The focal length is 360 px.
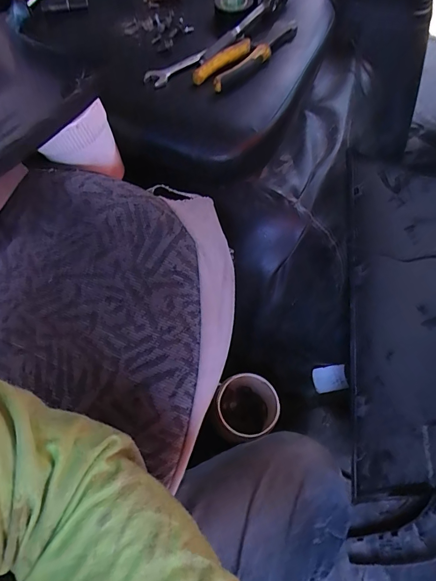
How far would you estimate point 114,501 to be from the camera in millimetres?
203

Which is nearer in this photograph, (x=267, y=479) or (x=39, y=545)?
(x=39, y=545)

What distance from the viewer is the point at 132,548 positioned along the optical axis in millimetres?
188

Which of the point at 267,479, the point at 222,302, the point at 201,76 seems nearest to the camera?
the point at 222,302

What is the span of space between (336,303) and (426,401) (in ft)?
0.690

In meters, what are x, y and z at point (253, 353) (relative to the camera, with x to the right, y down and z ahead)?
(0.061, 0.109, 0.620)

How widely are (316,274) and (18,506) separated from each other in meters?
0.453

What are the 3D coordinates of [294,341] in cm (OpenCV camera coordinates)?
(13.3, 8.9, 62.4)

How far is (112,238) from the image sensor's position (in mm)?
351

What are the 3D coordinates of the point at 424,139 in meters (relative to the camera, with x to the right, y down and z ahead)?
(0.501, -0.368, 0.878)

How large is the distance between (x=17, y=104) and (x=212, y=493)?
474 millimetres

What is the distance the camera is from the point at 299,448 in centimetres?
41.5

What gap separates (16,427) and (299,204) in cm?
42.2

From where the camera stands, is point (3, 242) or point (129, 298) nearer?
point (129, 298)

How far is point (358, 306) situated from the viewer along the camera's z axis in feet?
1.792

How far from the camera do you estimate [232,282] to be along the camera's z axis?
0.358 m

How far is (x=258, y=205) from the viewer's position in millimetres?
502

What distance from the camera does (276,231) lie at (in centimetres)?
50.9

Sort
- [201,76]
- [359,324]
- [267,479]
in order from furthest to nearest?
1. [359,324]
2. [201,76]
3. [267,479]

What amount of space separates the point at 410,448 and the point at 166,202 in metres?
0.517

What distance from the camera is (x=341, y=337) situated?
2.100ft

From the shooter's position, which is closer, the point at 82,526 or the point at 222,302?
the point at 82,526

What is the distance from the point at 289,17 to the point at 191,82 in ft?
0.683
